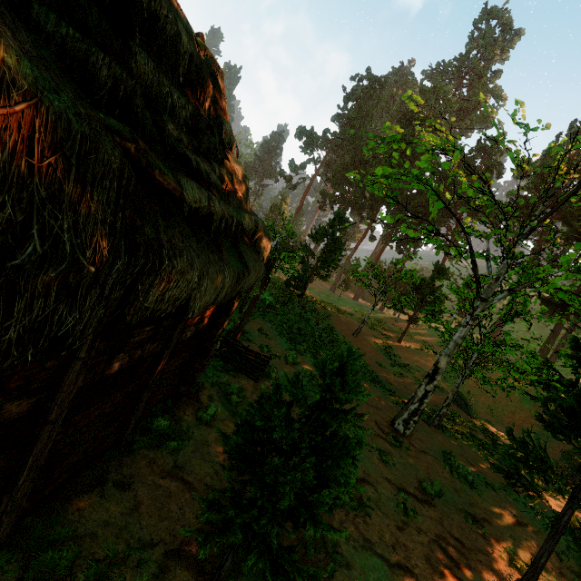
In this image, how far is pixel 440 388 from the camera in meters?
20.8

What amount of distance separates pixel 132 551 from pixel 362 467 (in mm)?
6504

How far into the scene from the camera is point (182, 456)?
220 inches

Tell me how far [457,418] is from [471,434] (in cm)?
189

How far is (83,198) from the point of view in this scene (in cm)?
142

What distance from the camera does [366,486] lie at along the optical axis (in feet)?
25.6

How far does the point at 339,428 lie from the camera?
11.0 ft

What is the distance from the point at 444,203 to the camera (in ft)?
34.4

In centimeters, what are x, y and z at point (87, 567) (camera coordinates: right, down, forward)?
(-237, 324, 339)

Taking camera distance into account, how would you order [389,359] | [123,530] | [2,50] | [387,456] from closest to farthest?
[2,50]
[123,530]
[387,456]
[389,359]

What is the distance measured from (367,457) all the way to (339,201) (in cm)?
4324

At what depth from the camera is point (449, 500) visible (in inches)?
351

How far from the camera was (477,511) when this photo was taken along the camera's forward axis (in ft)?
29.4

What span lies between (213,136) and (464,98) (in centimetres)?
7717

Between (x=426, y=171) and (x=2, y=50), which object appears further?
(x=426, y=171)

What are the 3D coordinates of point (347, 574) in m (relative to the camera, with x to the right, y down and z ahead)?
(1.01, 5.04, 5.16)

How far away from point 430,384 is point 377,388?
4543 millimetres

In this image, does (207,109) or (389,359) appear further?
(389,359)

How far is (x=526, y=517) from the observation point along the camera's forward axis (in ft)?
30.8

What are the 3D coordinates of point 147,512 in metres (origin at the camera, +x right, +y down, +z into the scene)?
(-2.13, 3.31, 4.34)

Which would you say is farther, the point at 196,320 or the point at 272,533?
the point at 196,320

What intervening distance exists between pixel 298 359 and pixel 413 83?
7853 cm

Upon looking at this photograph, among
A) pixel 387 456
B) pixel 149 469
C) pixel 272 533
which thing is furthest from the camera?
pixel 387 456
